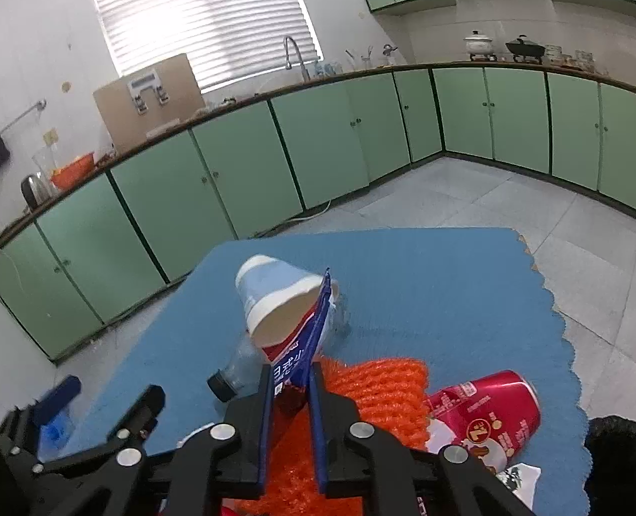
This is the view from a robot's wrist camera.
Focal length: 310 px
Operator: What is the true 3D distance from the point at x=493, y=325 to the point at x=129, y=78?
a) 126.2 inches
b) 70.5 inches
Robot: b
Operator: the camera and the point at x=493, y=325 less than 5 inches apart?
a) No
b) Yes
Robot: a
Operator: Guess how far the point at x=402, y=299 is from the lens.
a) 8.1 inches
b) 13.6 inches
c) 4.9 inches
Robot: b
Operator: Give me the depth of the point at x=271, y=46.
a) 209.8 inches
b) 122.1 inches
c) 71.0 inches
Robot: c
Operator: Where along the depth axis is the point at x=129, y=78, counting from the camera?
a) 46.6 inches
b) 28.0 inches
Robot: a
Operator: Please tell me the depth of the point at x=290, y=512 as seen from the camera.
a) 1.1 inches
b) 2.1 inches
c) 4.0 inches
Robot: c
Operator: I want to know how far the point at x=167, y=255 is from the camera.
a) 56.6 inches
b) 28.5 inches
Robot: a
